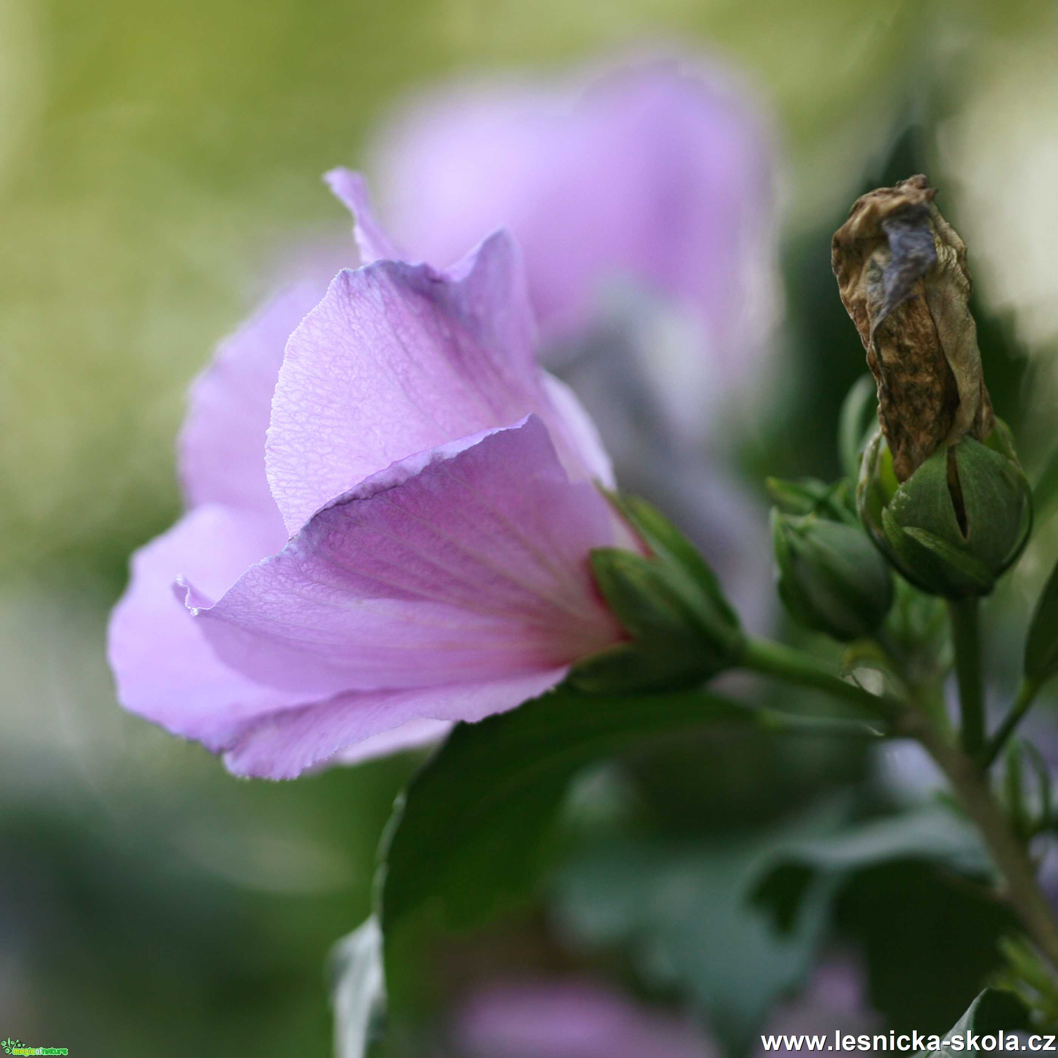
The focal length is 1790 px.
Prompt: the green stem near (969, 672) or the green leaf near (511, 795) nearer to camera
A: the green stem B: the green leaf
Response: A

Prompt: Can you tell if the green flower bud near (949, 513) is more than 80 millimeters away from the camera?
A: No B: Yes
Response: B

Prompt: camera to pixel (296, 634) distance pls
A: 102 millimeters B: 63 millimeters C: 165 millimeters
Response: C

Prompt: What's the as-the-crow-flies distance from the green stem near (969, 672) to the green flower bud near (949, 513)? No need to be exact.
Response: 23 millimeters

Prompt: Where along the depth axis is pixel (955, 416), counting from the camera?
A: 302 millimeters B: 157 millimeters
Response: B

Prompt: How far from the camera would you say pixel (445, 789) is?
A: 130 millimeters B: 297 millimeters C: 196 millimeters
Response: C

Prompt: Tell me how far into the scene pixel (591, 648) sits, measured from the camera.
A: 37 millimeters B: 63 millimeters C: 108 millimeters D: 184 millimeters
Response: D

